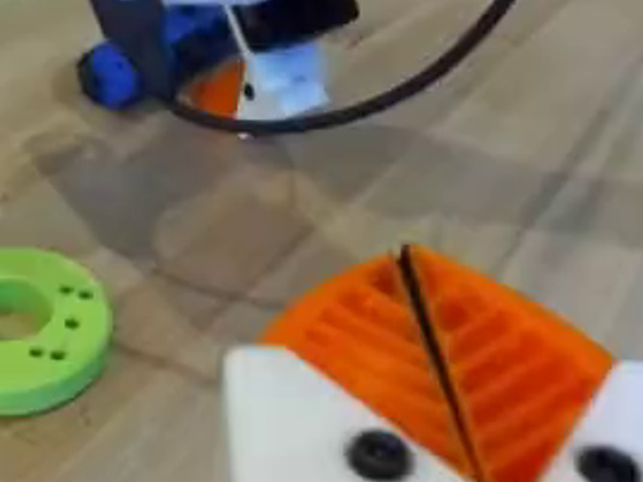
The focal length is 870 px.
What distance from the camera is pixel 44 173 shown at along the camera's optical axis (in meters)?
0.468

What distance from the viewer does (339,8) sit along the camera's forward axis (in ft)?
1.509

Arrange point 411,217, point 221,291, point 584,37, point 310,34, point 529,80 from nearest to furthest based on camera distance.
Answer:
point 221,291 < point 310,34 < point 411,217 < point 529,80 < point 584,37

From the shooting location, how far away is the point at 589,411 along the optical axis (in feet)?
0.435

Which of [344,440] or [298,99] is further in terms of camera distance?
[298,99]

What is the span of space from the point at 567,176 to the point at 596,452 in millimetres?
455

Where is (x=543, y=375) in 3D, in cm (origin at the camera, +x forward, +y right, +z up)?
(14.1, 3.3, -2.1)

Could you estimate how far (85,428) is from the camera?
1.121ft

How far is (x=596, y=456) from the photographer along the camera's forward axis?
0.402 ft

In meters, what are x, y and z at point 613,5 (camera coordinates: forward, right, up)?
(0.796, 0.244, 0.201)

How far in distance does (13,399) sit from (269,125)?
0.602 feet

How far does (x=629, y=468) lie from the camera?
0.121m

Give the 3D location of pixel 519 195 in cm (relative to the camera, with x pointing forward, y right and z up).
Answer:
(53.3, 11.3, 2.6)

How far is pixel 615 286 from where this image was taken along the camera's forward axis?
0.480m

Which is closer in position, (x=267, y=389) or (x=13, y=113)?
(x=267, y=389)

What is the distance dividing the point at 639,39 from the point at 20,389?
59.3cm

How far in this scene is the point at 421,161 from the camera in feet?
1.784

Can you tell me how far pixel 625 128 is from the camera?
61.9 centimetres

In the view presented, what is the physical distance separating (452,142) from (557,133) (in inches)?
3.11

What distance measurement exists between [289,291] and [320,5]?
0.147 meters

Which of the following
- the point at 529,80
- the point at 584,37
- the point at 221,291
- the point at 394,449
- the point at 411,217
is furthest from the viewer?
the point at 584,37

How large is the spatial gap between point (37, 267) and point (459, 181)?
0.262 meters
